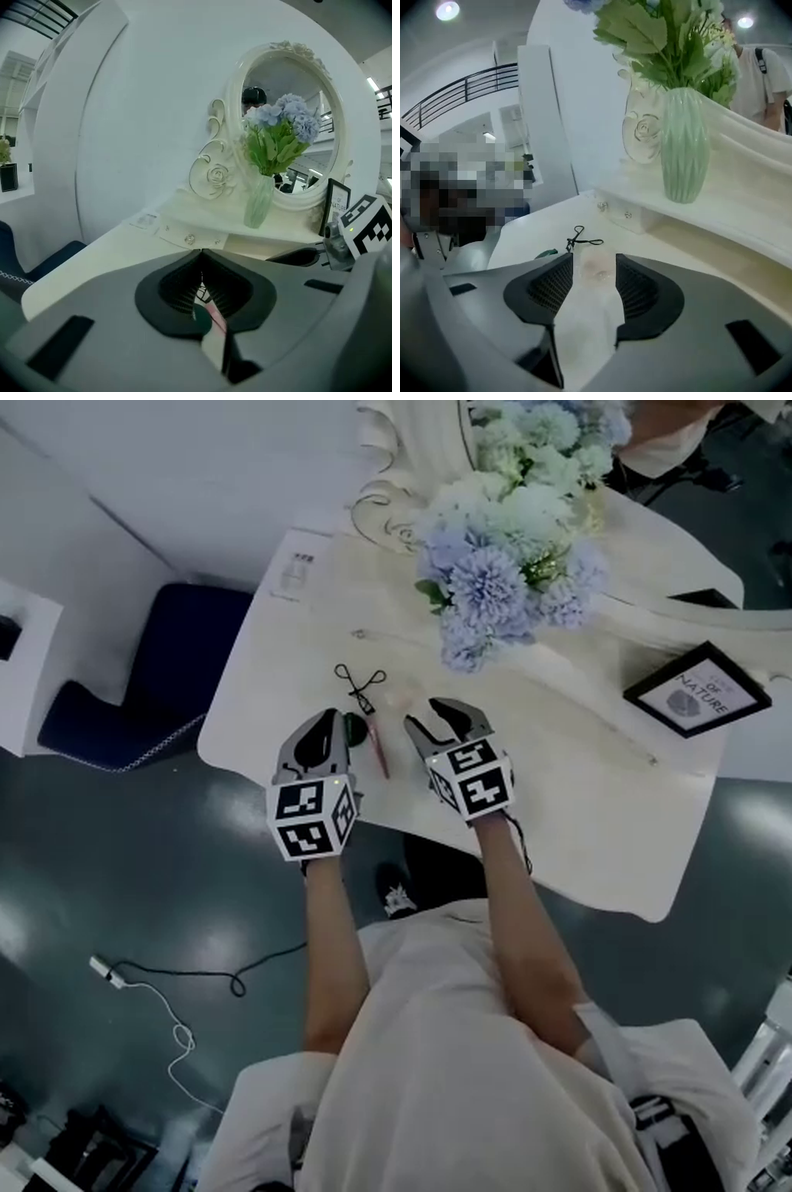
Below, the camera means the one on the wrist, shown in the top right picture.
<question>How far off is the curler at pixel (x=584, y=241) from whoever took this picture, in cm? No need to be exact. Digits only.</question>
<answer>21</answer>
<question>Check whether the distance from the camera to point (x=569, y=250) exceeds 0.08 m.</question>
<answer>yes</answer>
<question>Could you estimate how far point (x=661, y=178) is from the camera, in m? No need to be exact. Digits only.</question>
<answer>0.22</answer>
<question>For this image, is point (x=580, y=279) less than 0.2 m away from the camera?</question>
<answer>yes</answer>
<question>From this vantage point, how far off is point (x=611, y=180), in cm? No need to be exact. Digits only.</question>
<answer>25</answer>
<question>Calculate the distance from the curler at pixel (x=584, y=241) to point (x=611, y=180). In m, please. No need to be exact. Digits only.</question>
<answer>0.14</answer>
